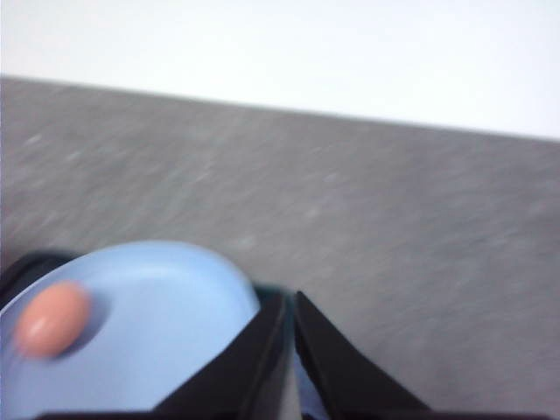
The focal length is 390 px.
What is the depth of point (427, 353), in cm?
32.9
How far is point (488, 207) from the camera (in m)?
0.500
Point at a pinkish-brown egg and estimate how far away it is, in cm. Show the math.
Location: (53, 319)
Opposite edges: (32, 300), (73, 341)
Apparent size = √((73 - 32)² + (341 - 300)²) = 58 px
Actual size ≈ 4.3 cm
Distance = focal length · actual size / apparent size = 390 · 4.3 / 58 = 28.9 cm
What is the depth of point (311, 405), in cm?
8.4
